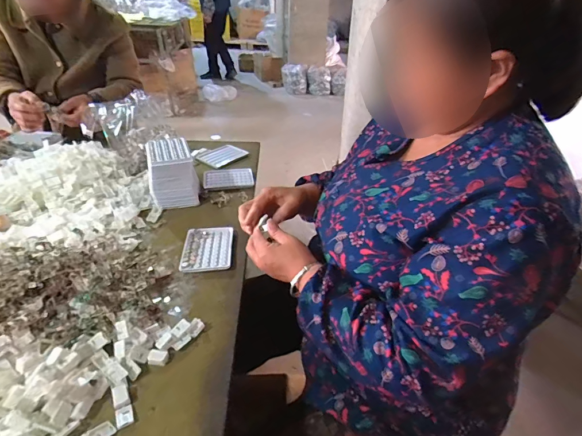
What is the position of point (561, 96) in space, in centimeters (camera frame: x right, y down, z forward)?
(41.0, -18.5, 50.2)

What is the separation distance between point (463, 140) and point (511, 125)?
65mm

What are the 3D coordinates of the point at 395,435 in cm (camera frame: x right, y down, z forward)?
(17.6, 36.3, 58.0)

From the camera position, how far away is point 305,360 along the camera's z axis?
69.7 centimetres

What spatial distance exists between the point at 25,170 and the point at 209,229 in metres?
0.431

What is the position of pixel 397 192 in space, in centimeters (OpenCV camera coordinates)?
(16.4, -3.9, 53.0)

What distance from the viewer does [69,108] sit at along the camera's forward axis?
1.094m

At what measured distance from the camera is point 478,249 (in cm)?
40.2

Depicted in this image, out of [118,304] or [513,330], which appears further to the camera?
[118,304]

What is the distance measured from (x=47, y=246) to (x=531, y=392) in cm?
155.8

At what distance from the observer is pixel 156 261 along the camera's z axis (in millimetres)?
724

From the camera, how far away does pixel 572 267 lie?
449 mm

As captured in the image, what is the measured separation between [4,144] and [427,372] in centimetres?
114.6

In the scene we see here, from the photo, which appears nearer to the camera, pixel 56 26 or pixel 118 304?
pixel 118 304

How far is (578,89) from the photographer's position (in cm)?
48.2

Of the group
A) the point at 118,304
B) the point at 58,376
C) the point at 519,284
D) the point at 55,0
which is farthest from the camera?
the point at 55,0

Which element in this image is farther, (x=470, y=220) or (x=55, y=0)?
(x=55, y=0)

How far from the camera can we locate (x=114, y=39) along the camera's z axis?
1.256 meters

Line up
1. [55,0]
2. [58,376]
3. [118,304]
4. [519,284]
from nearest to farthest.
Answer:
[519,284] → [58,376] → [118,304] → [55,0]

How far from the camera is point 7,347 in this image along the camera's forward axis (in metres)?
0.508

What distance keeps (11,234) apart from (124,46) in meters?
0.840

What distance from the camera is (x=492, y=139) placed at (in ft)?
1.568

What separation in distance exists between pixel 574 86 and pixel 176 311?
0.719m
